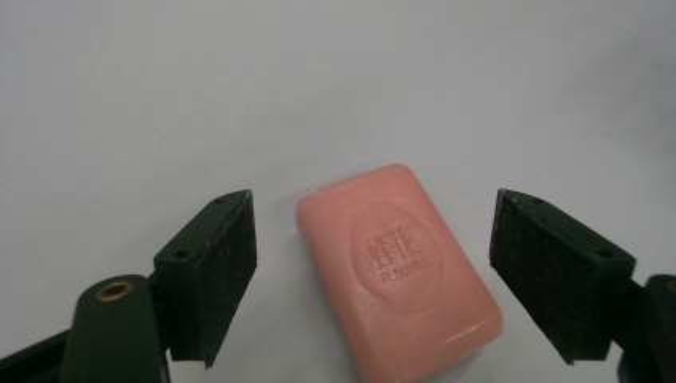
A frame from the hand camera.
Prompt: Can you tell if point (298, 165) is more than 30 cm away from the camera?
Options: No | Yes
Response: No

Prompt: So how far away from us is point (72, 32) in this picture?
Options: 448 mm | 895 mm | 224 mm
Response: 224 mm

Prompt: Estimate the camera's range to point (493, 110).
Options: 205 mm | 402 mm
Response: 205 mm

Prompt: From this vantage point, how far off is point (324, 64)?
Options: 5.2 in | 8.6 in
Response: 8.6 in

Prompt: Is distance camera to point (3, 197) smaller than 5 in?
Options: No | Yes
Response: No

